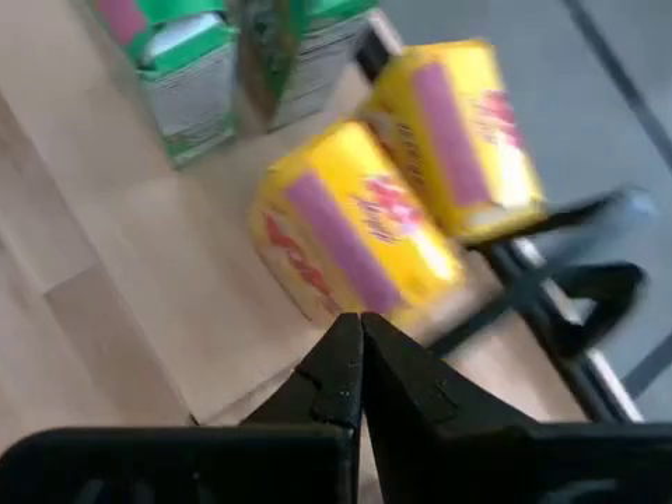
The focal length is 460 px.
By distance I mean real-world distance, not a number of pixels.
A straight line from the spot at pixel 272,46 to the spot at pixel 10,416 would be 262 mm long.
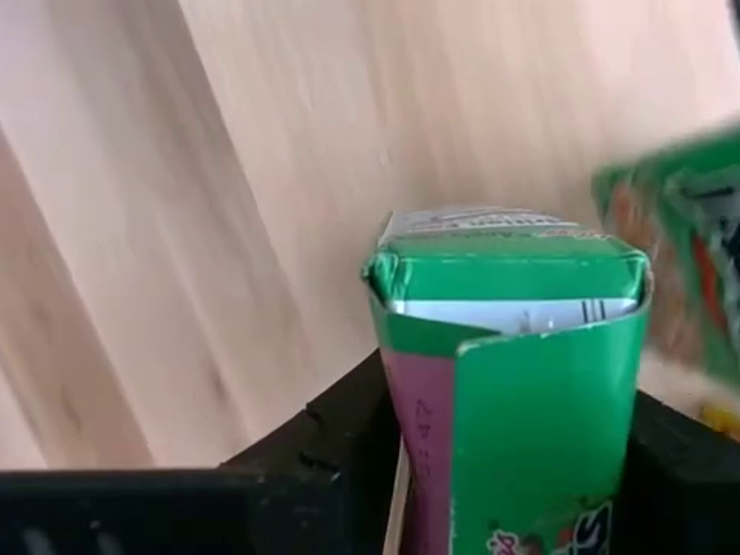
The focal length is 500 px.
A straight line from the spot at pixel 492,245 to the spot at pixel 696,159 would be 98 mm long.
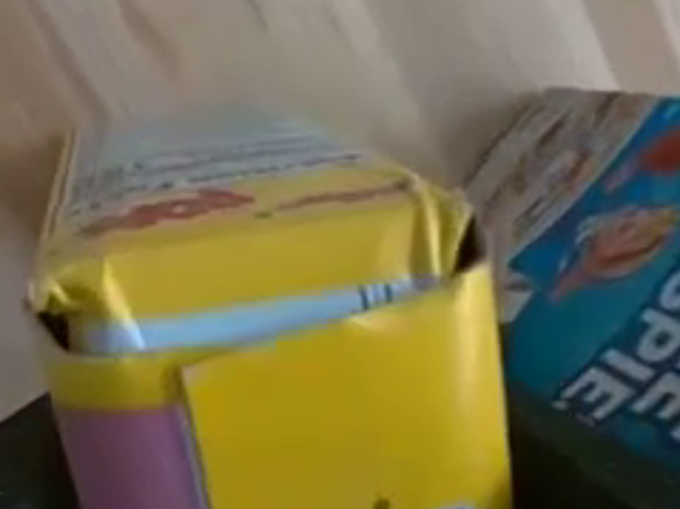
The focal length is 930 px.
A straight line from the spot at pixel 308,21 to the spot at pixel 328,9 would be 5 mm long.
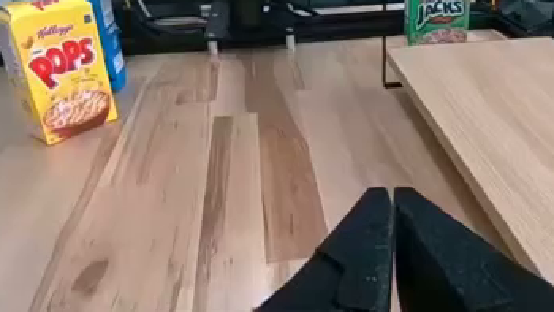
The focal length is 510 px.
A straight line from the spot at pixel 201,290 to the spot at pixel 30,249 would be 134 mm long.
